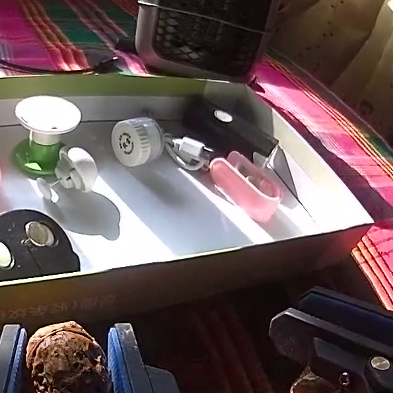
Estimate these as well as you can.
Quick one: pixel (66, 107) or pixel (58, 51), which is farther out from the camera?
Pixel (58, 51).
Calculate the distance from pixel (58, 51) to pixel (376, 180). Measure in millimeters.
Approx. 313 mm.
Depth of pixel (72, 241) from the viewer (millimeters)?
Approx. 182 mm.
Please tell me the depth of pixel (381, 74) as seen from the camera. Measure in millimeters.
Approx. 875 mm.
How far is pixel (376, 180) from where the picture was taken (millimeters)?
Approx. 361 mm.
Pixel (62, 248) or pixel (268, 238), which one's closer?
Pixel (62, 248).
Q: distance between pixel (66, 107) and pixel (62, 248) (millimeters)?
Approx. 86 mm.
